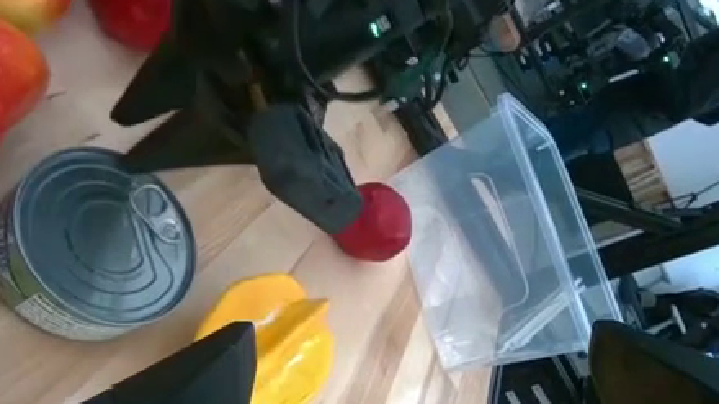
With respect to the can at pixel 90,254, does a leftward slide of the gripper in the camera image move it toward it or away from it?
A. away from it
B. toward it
B
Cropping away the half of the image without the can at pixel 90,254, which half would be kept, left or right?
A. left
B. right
A
